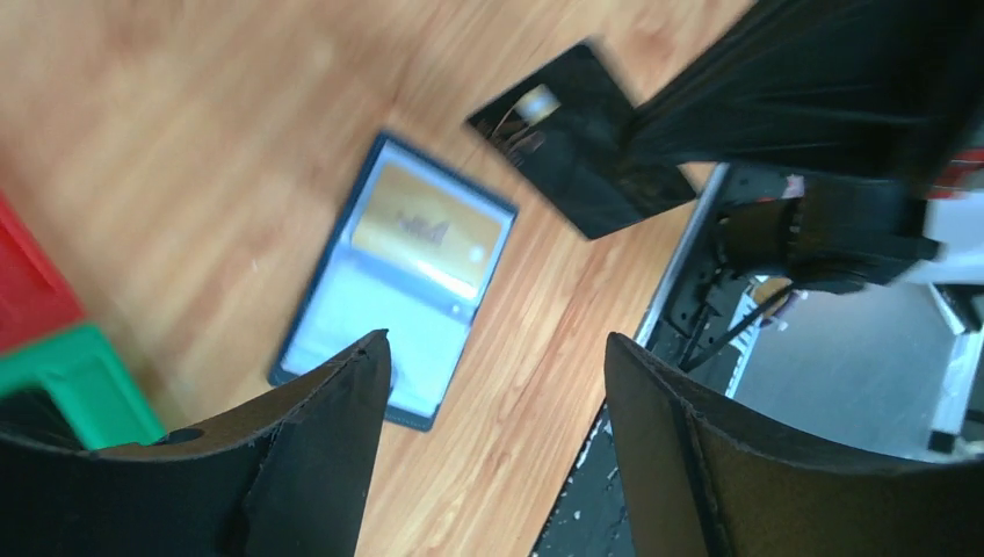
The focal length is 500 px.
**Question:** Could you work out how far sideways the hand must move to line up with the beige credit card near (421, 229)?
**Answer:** left: 0.047m

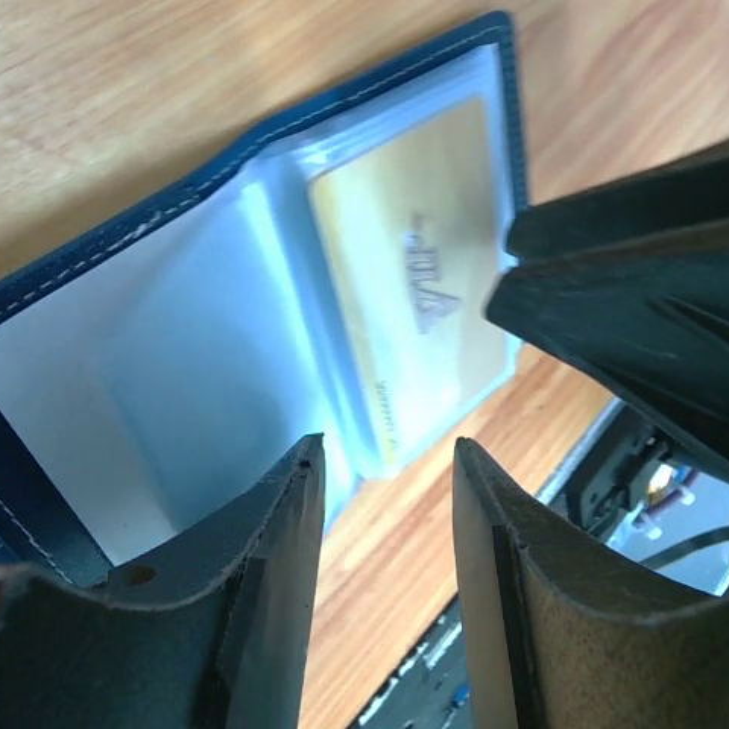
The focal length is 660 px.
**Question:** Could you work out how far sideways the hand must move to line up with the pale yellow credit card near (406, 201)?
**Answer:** right: 0.004m

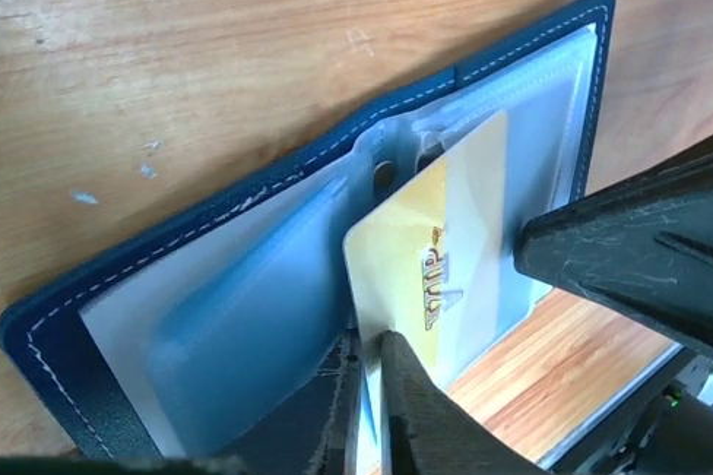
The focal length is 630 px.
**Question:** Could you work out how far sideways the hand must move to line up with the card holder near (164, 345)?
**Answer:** left: 0.038m

